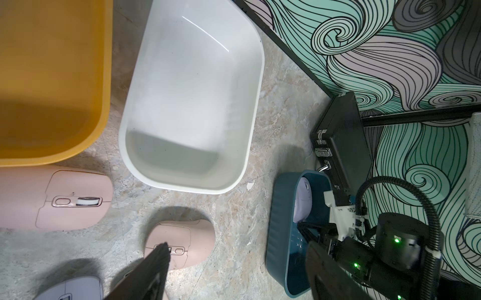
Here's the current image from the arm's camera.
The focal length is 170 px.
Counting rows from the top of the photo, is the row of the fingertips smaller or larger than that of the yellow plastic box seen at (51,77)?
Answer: The row number is larger for the fingertips.
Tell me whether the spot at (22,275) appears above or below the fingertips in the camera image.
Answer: The spot at (22,275) appears below the fingertips in the camera image.
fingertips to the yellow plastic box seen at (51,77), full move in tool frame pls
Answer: The gripper should go 19.0 centimetres to the left, 7.6 centimetres up and 12.5 centimetres forward.
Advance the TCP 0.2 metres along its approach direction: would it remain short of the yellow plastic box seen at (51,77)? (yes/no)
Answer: no
